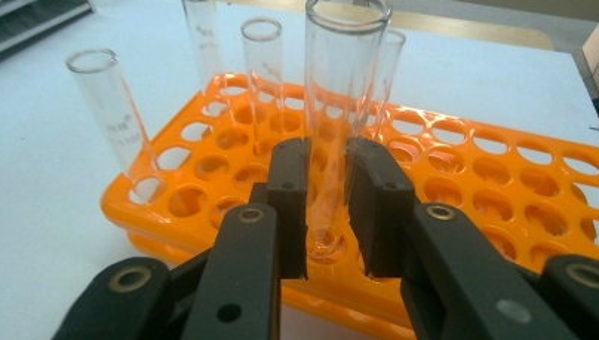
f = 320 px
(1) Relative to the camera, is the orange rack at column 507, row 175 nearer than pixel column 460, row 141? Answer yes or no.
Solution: yes
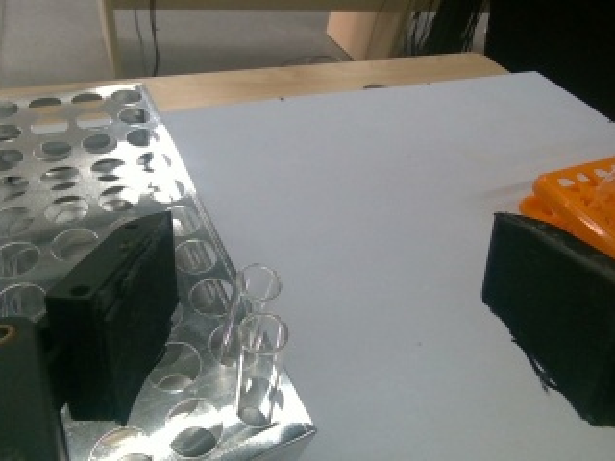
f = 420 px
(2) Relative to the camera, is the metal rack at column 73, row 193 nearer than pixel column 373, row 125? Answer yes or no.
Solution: yes
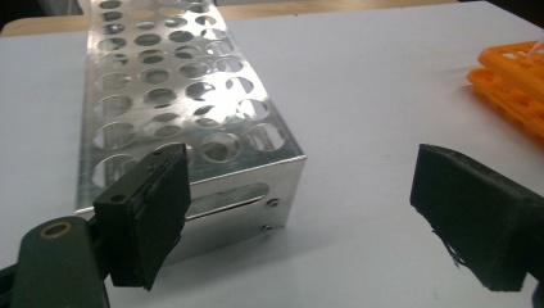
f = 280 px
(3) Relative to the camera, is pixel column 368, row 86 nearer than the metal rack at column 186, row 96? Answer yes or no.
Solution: no
